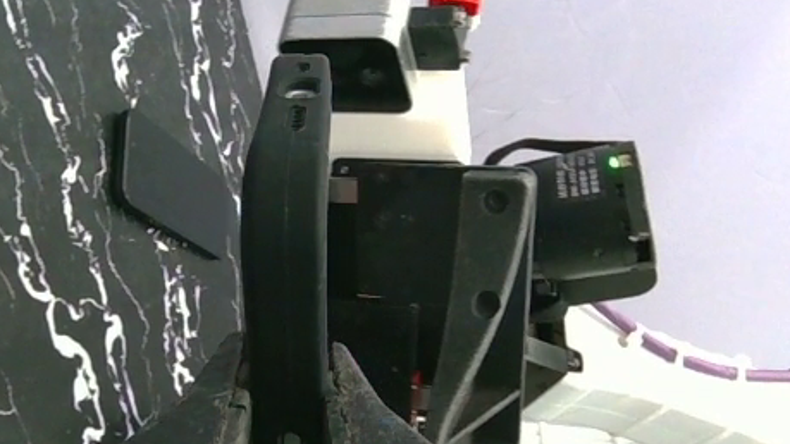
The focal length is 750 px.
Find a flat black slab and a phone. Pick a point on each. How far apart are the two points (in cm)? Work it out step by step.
Flat black slab: at (172, 183), depth ≈ 55.1 cm
Phone: at (286, 276), depth ≈ 11.4 cm
Difference in the image plane ≈ 11.1 cm
Depth difference = 55.1 − 11.4 = 43.7 cm
Distance = √(difference in the image plane² + depth difference²) = √(11.1² + 43.7²) = 45.1 cm
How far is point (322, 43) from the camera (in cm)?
24.0
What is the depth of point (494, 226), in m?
0.23
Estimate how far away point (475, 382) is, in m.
0.25
